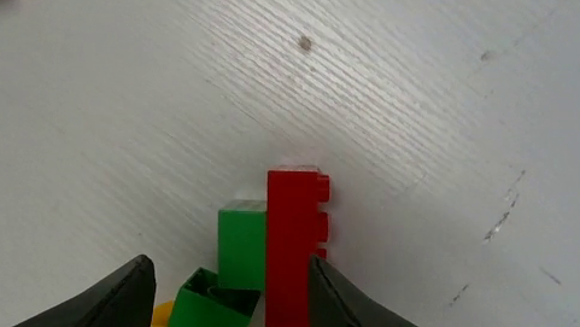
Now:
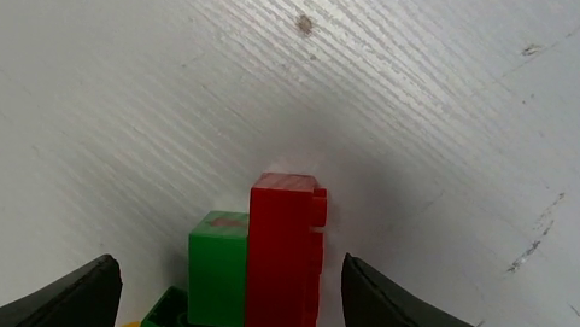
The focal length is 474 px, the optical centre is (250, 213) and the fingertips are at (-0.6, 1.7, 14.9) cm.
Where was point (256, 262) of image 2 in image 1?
[273, 237]
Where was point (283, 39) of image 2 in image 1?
[288, 56]
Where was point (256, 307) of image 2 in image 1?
[275, 270]
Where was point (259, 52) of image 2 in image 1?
[269, 67]
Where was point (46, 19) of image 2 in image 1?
[96, 50]
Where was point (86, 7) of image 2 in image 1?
[128, 38]
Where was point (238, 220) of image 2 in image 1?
[256, 204]
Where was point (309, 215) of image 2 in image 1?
[315, 196]
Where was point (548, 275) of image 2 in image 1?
[518, 241]
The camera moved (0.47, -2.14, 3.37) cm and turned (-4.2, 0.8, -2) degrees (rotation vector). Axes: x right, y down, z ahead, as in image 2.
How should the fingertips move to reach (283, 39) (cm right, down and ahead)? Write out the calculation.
Match in image 1: (288, 56)
Lens distortion: small
Without the rotation = (288, 56) rotated by (4.2, -0.8, 2) degrees = (289, 18)
Shift in y = 18 - 39 = -21 px
Pixels from centre = 18 - 213 = -195 px
Depth = (focal length · move down - pixels from centre · move ahead) / shift = (474 · (-2.14) - (-195) · 3.37) / (-21) = (-1014.36 - (-657.15)) / (-21) = -357.21 / (-21) = 17.0 cm
Right of the camera = (x - centre x) · depth / focal length = (283 - 250) · 17.0 / 474 = 1.2 cm
Down from the camera = (y - centre y) · depth / focal length = (39 - 213) · 17.0 / 474 = -6.2 cm
From the fingertips = (right, down, depth) - fingertips = (1.2, -6.2, 17.0) - (-0.6, 1.7, 14.9) = (1.8, -7.9, 2.1) cm
Between the fingers? no
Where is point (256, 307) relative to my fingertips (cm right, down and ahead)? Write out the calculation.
Match in image 1: (275, 270)
Lens distortion: small
Without the rotation = (275, 270) rotated by (4.2, -0.8, 2) degrees = (267, 236)
Shift in y = 236 - 307 = -71 px
Pixels from centre = 236 - 213 = 23 px
Depth = (focal length · move down - pixels from centre · move ahead) / shift = (474 · (-2.14) - 23 · 3.37) / (-71) = (-1014.36 - 77.51) / (-71) = -1091.87 / (-71) = 15.4 cm
Right of the camera = (x - centre x) · depth / focal length = (256 - 250) · 15.4 / 474 = 0.2 cm
Down from the camera = (y - centre y) · depth / focal length = (307 - 213) · 15.4 / 474 = 3.1 cm
From the fingertips = (right, down, depth) - fingertips = (0.2, 3.1, 15.4) - (-0.6, 1.7, 14.9) = (0.8, 1.4, 0.5) cm
Between the fingers? maybe
